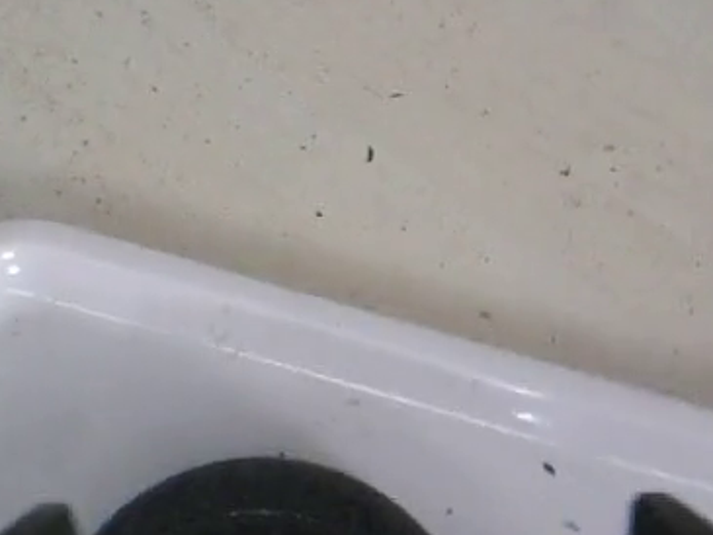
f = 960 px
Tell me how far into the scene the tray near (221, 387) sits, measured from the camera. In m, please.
~0.218 metres
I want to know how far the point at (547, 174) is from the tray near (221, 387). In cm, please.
~9.1 centimetres
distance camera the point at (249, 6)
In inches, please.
~9.6 inches
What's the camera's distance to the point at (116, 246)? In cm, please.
~22.3 centimetres
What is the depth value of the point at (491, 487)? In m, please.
~0.209 metres
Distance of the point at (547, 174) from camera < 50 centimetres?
yes
